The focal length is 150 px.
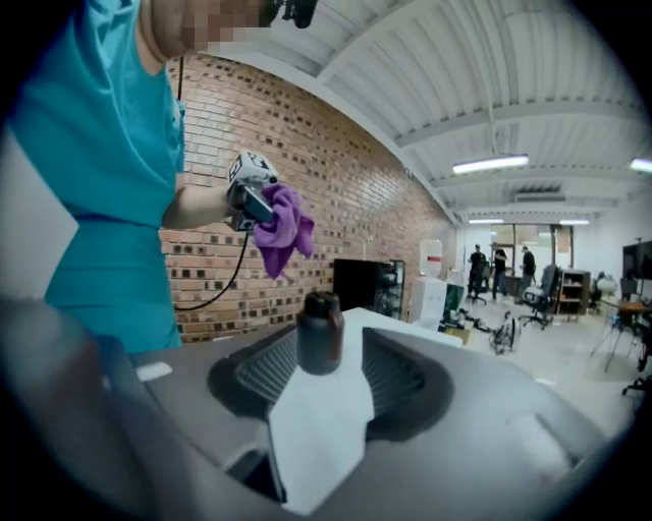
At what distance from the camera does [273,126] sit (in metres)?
0.836

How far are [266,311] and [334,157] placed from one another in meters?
1.300

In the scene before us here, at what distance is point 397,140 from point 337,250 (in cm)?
212.5

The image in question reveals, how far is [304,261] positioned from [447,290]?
2.810 metres

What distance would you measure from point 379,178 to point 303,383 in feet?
6.032

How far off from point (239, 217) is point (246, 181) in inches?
2.79

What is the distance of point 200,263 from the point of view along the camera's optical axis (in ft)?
2.174

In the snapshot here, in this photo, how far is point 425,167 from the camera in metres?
2.585

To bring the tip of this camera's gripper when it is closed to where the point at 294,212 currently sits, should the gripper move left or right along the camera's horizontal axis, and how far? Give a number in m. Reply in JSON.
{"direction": "left", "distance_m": 0.041}

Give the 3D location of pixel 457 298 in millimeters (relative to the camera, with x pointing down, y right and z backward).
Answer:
(833, 2427, -2328)

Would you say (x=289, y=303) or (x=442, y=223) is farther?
(x=442, y=223)

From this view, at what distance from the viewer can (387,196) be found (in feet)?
5.523

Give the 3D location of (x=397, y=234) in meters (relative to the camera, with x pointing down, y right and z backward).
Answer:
(-0.257, 0.880, -1.856)

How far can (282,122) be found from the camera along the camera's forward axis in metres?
0.869

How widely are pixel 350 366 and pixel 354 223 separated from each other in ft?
3.739

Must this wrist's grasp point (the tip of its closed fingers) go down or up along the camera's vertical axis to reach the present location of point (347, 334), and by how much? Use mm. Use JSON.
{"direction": "down", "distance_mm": 291}

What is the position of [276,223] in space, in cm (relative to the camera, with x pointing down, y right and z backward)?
(-4.4, -7.4, -20.9)

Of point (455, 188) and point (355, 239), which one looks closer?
point (355, 239)

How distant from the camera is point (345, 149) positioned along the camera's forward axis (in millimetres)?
1247

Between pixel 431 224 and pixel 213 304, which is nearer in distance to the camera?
pixel 213 304

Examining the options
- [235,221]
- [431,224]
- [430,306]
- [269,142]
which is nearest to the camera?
[235,221]

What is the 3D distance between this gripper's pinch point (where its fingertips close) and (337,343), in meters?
0.247

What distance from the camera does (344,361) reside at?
426 millimetres

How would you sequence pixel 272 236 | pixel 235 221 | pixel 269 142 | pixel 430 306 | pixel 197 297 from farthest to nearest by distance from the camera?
pixel 430 306 > pixel 269 142 > pixel 197 297 > pixel 235 221 > pixel 272 236

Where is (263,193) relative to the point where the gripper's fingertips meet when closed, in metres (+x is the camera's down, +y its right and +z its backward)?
(-0.156, -0.104, -0.131)

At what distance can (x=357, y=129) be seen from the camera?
133.1 cm

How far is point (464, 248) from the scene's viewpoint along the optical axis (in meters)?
4.378
